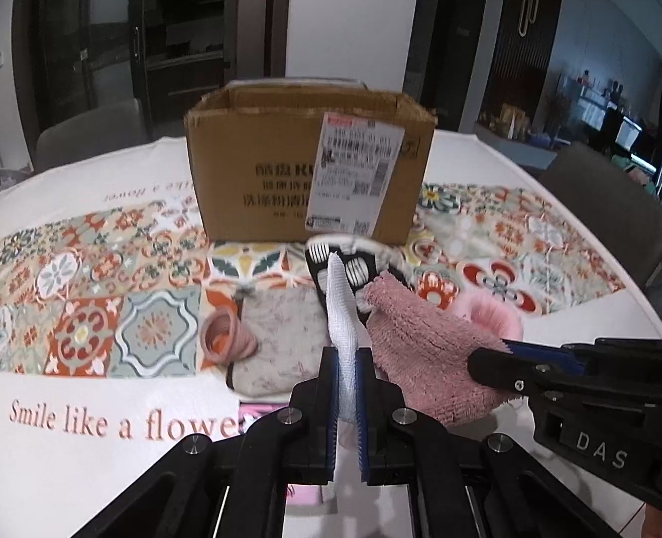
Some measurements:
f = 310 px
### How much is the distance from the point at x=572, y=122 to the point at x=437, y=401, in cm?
around 351.3cm

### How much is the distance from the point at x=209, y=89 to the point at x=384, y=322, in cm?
around 333.7cm

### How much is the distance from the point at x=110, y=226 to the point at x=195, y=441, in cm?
around 41.1cm

